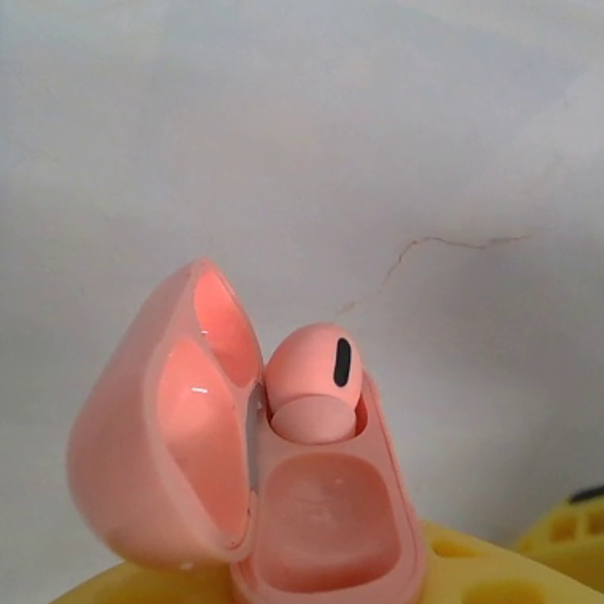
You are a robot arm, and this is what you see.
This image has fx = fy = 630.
Prompt: Find the true width of the pink earbud.
Response: 14 mm

Prompt: Nearer to camera: the pink earbud, or the lid?
Response: the lid

